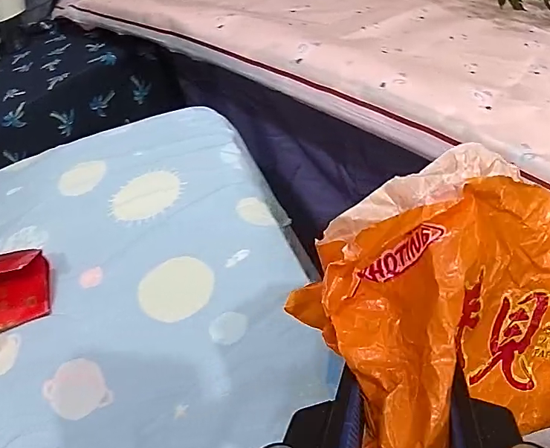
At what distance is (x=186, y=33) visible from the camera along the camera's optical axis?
562 millimetres

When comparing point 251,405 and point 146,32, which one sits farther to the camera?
point 146,32

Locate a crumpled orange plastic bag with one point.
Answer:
(459,318)

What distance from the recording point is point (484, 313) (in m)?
0.121

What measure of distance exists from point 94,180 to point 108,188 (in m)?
0.024

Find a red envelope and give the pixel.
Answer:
[2, 292]

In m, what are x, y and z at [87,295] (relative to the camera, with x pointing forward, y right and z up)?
(0.305, -0.136, -0.047)

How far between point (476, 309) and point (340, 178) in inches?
23.87

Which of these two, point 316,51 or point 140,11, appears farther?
point 140,11

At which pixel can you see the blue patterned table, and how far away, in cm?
(28, 363), 26.8 cm

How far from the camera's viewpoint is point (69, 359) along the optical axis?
0.880 ft

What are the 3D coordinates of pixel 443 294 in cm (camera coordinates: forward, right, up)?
(9.5, 3.7, -1.5)

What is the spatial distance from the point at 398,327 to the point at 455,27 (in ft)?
1.803

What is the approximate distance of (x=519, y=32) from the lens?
523 mm

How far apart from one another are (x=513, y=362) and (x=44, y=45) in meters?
1.007

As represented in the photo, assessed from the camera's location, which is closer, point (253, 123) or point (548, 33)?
point (548, 33)

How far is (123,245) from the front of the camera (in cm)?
33.6

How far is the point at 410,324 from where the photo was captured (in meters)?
0.099

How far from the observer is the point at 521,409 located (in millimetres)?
119

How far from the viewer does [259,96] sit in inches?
28.88
